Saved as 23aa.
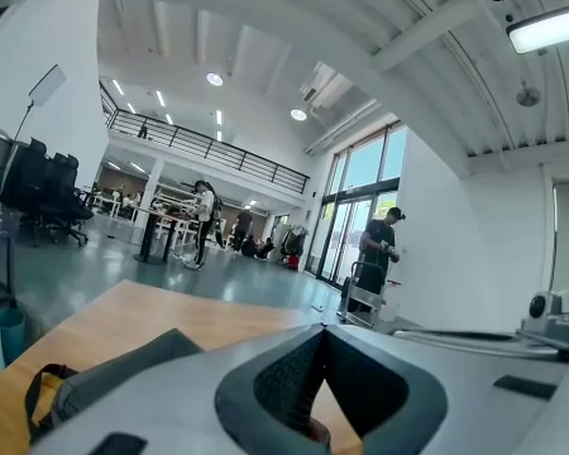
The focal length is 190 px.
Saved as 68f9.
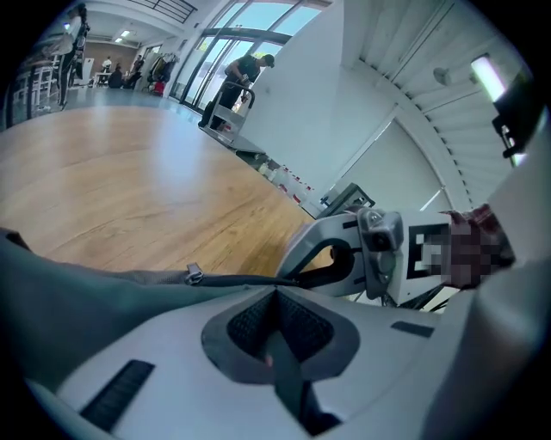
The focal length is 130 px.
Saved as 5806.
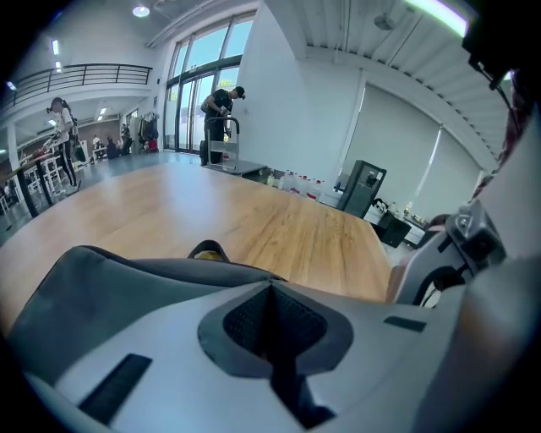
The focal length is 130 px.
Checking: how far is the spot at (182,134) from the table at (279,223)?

approx 15.8 feet

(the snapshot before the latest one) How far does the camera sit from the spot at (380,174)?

Close to 6.1 feet.

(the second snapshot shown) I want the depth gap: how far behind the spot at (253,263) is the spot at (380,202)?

The spot at (380,202) sits 6.0 feet further back.

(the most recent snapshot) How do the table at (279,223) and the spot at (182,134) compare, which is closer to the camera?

Closer: the table at (279,223)

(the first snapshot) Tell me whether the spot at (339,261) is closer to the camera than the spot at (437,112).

No

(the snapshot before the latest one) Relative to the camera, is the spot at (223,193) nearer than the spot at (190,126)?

Yes

